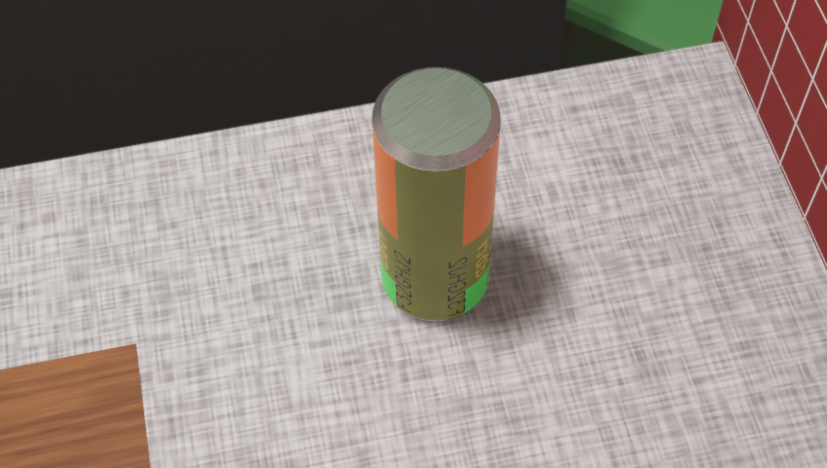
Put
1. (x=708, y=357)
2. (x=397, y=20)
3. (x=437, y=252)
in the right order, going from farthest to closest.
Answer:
(x=397, y=20), (x=708, y=357), (x=437, y=252)

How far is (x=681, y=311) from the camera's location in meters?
0.64

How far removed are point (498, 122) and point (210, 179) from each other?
203mm

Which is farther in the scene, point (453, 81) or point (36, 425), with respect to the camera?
point (36, 425)

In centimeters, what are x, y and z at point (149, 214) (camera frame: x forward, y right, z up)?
(67.1, -13.5, 1.0)

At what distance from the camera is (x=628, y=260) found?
65.2 cm

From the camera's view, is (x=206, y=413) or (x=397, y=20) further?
(x=397, y=20)

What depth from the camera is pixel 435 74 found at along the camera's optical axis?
1.790ft

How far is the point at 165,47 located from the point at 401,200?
573 mm

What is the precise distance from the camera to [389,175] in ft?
1.78

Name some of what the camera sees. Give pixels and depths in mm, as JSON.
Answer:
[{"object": "can", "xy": [435, 190], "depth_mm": 537}]

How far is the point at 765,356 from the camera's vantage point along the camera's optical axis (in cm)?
62.3

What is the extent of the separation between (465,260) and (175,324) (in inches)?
5.90

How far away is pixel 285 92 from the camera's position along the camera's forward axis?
1.15 meters

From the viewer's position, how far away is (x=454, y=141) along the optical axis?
1.728ft

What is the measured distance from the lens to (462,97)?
1.769ft

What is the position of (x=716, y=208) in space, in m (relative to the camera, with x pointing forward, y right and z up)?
(0.669, 0.155, 0.013)

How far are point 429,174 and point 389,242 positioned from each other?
0.07m
